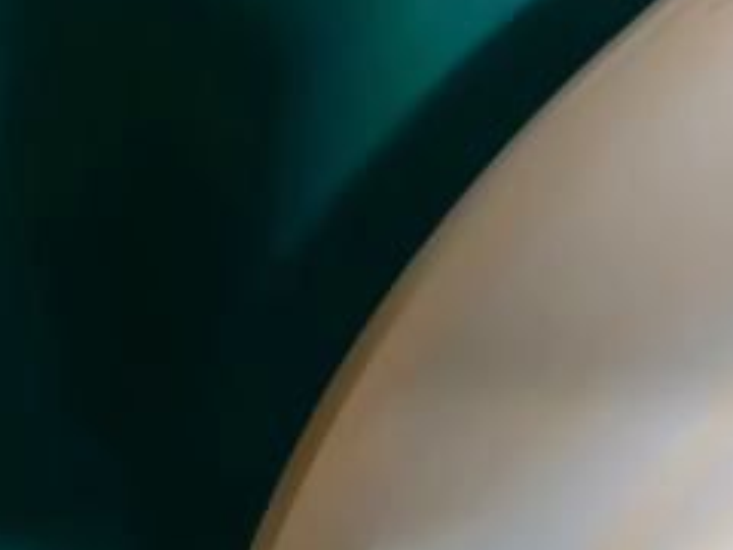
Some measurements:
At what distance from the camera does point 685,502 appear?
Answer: 10.0 centimetres
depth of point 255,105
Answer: 8.4 centimetres
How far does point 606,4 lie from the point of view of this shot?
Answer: 8.7 centimetres
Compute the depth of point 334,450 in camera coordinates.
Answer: 9.3 centimetres
